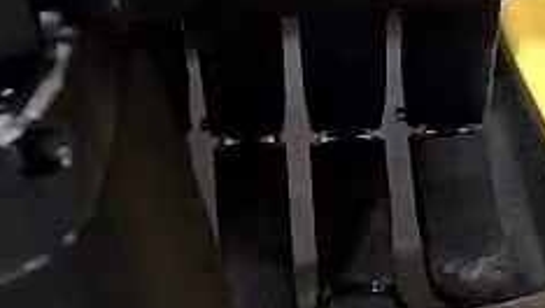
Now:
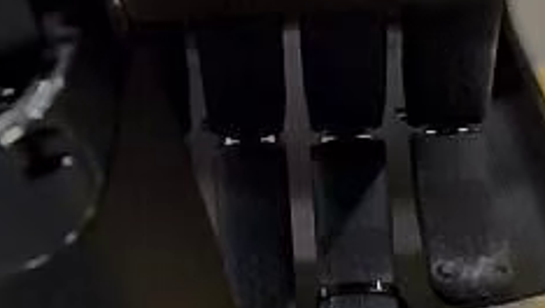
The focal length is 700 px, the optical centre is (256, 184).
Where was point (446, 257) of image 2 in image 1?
moved
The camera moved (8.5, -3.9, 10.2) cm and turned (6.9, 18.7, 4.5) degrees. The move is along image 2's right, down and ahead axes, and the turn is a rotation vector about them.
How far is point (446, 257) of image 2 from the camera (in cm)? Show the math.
In image 1: it moved, so can't triangulate
Depth by eye ≈ 9.8 cm
